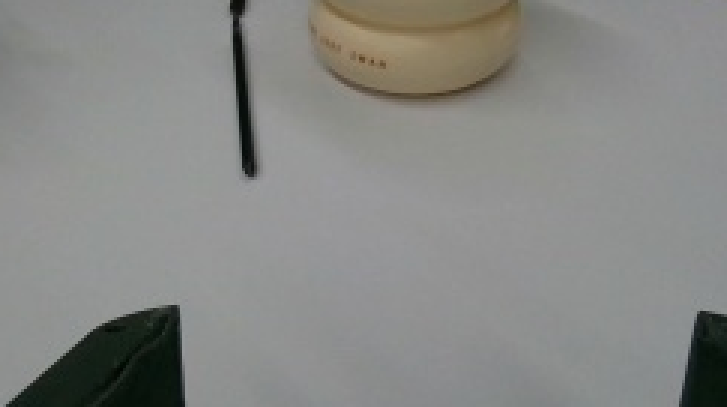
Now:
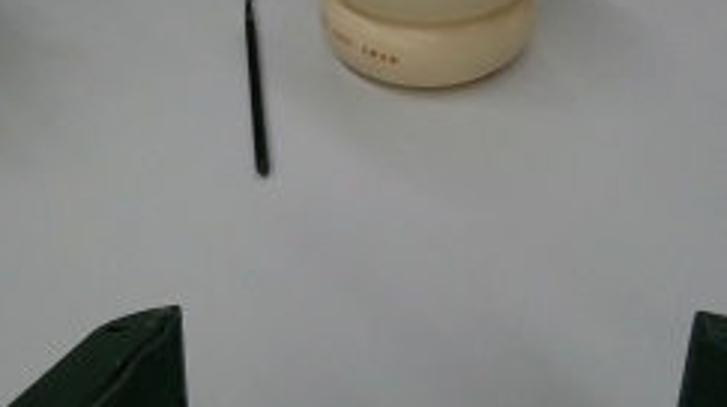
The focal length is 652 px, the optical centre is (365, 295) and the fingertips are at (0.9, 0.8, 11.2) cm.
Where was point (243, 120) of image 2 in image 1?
[230, 126]
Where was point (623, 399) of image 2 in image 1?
out of view
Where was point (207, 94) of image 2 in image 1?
[194, 102]
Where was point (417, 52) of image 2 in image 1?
[405, 57]
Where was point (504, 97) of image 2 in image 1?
[493, 105]
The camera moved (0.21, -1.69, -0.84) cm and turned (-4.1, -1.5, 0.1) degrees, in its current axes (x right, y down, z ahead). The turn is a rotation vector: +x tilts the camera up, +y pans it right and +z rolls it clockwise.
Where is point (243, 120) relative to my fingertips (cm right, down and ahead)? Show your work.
Match in image 1: (230, 126)
Lens distortion: small
With the camera's turn undone = (230, 126) rotated by (4.1, 1.5, -0.1) degrees = (245, 76)
Parallax in y = 76 - 120 = -44 px
Pixels from centre = 76 - 295 = -219 px
Depth = (focal length × move down - pixels from centre × move ahead) / parallax = (652 × (-1.69) - (-219) × (-0.84)) / (-44) = (-1101.88 - 183.96) / (-44) = -1285.84 / (-44) = 29.2 cm
Right of the camera = (x - centre x) × depth / focal length = (243 - 365) × 29.2 / 652 = -5.5 cm
Down from the camera = (y - centre y) × depth / focal length = (120 - 295) × 29.2 / 652 = -7.8 cm
Offset = (right, down, depth) - fingertips = (-5.5, -7.8, 29.2) - (0.9, 0.8, 11.2) = (-6.4, -8.6, 18.0) cm
Would the fingertips close on that exact spot? no
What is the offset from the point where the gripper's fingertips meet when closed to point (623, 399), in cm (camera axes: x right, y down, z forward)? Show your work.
Match in image 1: out of view, so can't triangulate
Depth ≈ 20.1 cm
Right of the camera = (x - centre x) × depth / focal length = (623 - 365) × 20.1 / 652 = 8.0 cm
Down from the camera = (y - centre y) × depth / focal length = (399 - 295) × 20.1 / 652 = 3.2 cm
Offset = (right, down, depth) - fingertips = (8.0, 3.2, 20.1) - (0.9, 0.8, 11.2) = (7.1, 2.4, 8.9) cm
Would the fingertips close on that exact spot? no
